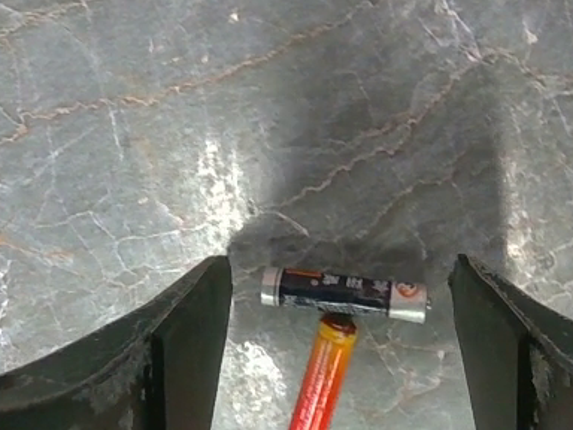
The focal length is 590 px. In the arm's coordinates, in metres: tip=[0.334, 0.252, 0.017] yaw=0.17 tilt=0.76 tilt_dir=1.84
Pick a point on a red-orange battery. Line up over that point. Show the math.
Red-orange battery: pixel (336, 341)
Where the gripper would land: (340, 269)
Error right in the image ≈ -0.001 m
Error up in the image ≈ -0.017 m
Image right, in the arm's axes = (cos(yaw), sin(yaw)) = (cos(0.17), sin(0.17)) = (0.986, 0.169)
Image up, in the arm's axes = (-sin(yaw), cos(yaw)) = (-0.169, 0.986)
Move = error right × image right + error up × image up = -0.001 × (0.986, 0.169) + (-0.017) × (-0.169, 0.986) = (0.002, -0.017) m
Goal = tip + move = (0.334, 0.252) + (0.002, -0.017) = (0.336, 0.235) m
Length of the move = √(0.002² + (-0.017)²) = 0.017 m
Lined up already (within 0.02 m)? 0.017 < 0.02, so yes
